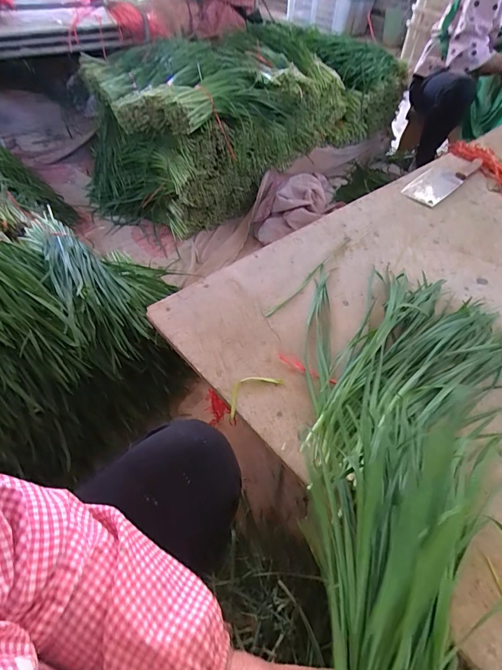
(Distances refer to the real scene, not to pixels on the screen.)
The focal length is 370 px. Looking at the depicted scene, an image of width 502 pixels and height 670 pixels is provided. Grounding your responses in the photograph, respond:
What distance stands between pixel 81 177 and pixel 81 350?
3.855 feet

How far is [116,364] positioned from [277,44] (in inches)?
48.31

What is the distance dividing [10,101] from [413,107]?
65.68 inches

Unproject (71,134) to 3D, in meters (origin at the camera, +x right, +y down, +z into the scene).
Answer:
(-0.764, -0.852, 1.562)

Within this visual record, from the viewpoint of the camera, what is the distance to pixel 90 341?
667 millimetres

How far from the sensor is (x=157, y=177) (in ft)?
3.917

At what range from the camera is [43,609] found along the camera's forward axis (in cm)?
25.3

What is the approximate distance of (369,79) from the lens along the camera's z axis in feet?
4.321

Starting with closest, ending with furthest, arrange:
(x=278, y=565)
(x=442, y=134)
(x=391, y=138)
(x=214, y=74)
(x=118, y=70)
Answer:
(x=278, y=565) < (x=214, y=74) < (x=118, y=70) < (x=442, y=134) < (x=391, y=138)

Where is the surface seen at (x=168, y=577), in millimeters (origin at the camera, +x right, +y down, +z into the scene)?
(-66, 195, 296)

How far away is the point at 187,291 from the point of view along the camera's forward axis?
606 millimetres

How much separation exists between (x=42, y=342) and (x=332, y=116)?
1217 mm

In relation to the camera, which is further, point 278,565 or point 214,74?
point 214,74

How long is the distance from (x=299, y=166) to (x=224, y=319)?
995 mm

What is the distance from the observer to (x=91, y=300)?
0.695 meters

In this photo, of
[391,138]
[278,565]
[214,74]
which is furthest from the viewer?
[391,138]

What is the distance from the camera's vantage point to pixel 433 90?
141.0 centimetres

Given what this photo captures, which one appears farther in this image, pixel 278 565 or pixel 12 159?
pixel 12 159

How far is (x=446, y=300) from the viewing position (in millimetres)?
639

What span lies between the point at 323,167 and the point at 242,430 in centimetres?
108.0

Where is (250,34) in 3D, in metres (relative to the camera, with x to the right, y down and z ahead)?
(-0.003, -1.180, 1.447)

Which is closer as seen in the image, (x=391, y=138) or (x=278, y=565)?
(x=278, y=565)

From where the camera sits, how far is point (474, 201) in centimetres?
85.0
